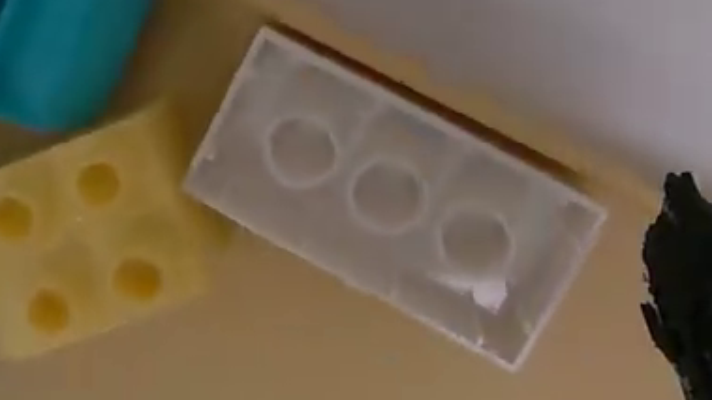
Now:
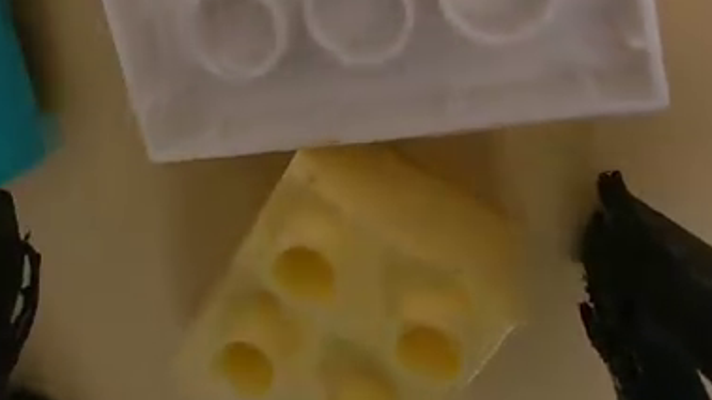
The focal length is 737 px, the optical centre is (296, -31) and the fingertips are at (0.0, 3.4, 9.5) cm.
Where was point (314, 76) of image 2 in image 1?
[323, 209]
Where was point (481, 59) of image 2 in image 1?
[433, 270]
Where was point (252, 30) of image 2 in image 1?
[310, 157]
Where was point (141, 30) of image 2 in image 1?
[238, 107]
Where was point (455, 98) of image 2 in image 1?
[400, 281]
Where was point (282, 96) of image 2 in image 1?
[288, 207]
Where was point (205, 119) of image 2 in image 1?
[224, 183]
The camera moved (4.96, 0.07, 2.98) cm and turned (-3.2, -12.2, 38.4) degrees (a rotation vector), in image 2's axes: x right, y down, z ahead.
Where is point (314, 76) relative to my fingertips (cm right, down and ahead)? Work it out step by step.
Same point in image 1: (323, 209)
Lens distortion: small
Corrected for the turn = (323, 209) rotated by (3.2, 12.2, -38.4) degrees = (608, 55)
Disparity in x = 608 - 314 = 294 px
Pixels from centre = 608 - 296 = 312 px
Depth = (focal length * move right - pixels from centre * move ahead) / disparity = (737 * 4.96 - 312 * 2.98) / 294 = (3655.52 - 929.76) / 294 = 2725.76 / 294 = 9.3 cm
Right of the camera = (x - centre x) * depth / focal length = (314 - 296) * 9.3 / 737 = 0.2 cm
Down from the camera = (y - centre y) * depth / focal length = (76 - (-31)) * 9.3 / 737 = 1.4 cm
From the fingertips = (right, down, depth) - fingertips = (0.2, 1.4, 9.3) - (0.0, 3.4, 9.5) = (0.2, -2.0, -0.2) cm
Would closing now pinch that exact spot? no
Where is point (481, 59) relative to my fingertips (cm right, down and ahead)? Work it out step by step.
Same point in image 1: (433, 270)
Lens distortion: small
Corrected for the turn = (433, 270) rotated by (3.2, 12.2, -38.4) degrees = (750, 38)
Disparity in x = 750 - 481 = 269 px
Pixels from centre = 750 - 296 = 454 px
Depth = (focal length * move right - pixels from centre * move ahead) / disparity = (737 * 4.96 - 454 * 2.98) / 269 = (3655.52 - 1352.92) / 269 = 2302.6 / 269 = 8.6 cm
Right of the camera = (x - centre x) * depth / focal length = (481 - 296) * 8.6 / 737 = 2.2 cm
Down from the camera = (y - centre y) * depth / focal length = (59 - (-31)) * 8.6 / 737 = 1.1 cm
From the fingertips = (right, down, depth) - fingertips = (2.2, 1.1, 8.6) - (0.0, 3.4, 9.5) = (2.2, -2.3, -0.9) cm
Would closing now pinch that exact spot? no
